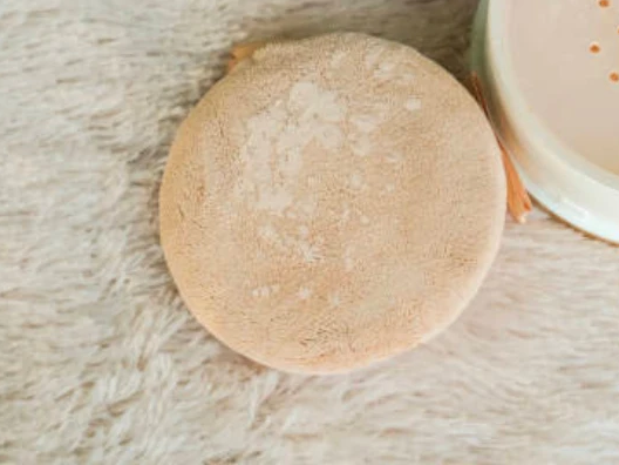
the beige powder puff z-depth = 378 millimetres.
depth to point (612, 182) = 372 millimetres.
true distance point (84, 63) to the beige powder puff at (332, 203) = 61 millimetres.
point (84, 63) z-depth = 405 millimetres.
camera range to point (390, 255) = 376 millimetres.
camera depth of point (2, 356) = 397 millimetres.
